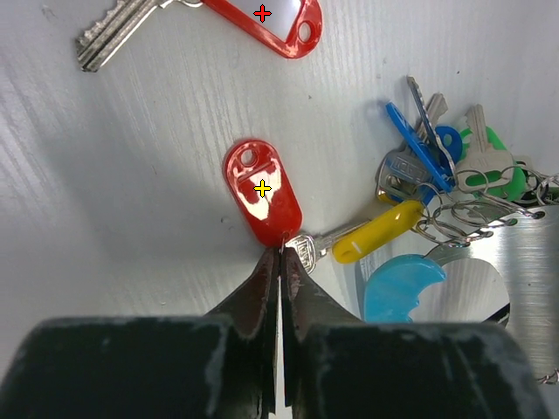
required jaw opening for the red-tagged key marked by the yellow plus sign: 2.2 cm.
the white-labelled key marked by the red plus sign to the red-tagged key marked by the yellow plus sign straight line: 5.9 cm.
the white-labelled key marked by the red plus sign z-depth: 10.8 cm.
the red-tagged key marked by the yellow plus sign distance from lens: 13.1 cm.
